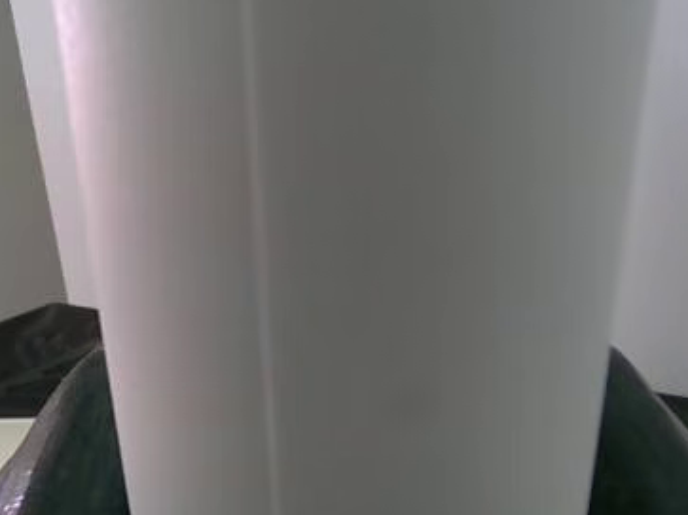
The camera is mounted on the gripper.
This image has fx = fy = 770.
what depth is the surface at x=579, y=27 at
Options: 5.2 cm | 2.6 cm | 1.3 cm
5.2 cm
what depth is the surface at x=586, y=65 at
Options: 5.3 cm | 2.5 cm | 7.8 cm | 3.7 cm
5.3 cm
What's the range from the camera to the surface at x=84, y=390?
Options: 3.8 cm | 6.7 cm | 1.2 cm | 2.1 cm
6.7 cm
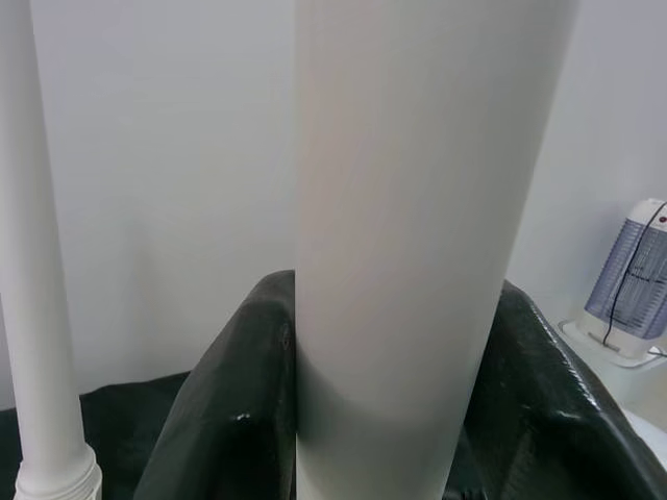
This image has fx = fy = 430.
what depth is the surface at x=345, y=482 at
Options: 15.6 cm | 7.5 cm | 3.6 cm
7.5 cm
what depth is the surface at x=305, y=377 at
Options: 4.3 cm | 10.9 cm | 6.8 cm
6.8 cm
What's the range from the camera to the leg seen at x=416, y=239?
Options: 5.5 cm | 19.1 cm | 10.2 cm
5.5 cm
